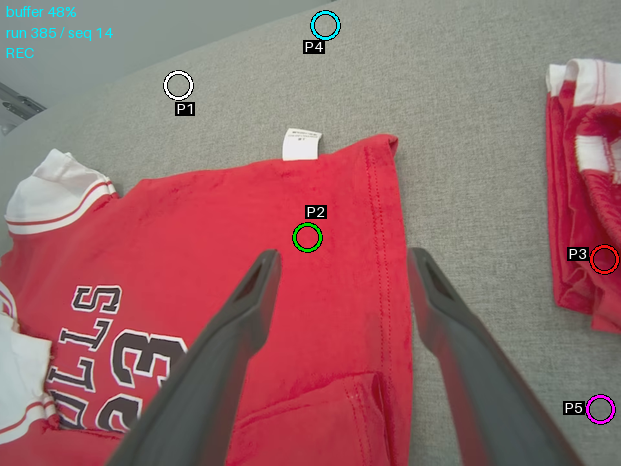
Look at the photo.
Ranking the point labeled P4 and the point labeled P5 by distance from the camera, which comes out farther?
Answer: the point labeled P4
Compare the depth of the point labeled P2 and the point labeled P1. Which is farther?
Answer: the point labeled P1
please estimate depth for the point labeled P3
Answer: about 13.9 centimeters
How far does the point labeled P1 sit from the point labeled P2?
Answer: about 26.3 centimeters
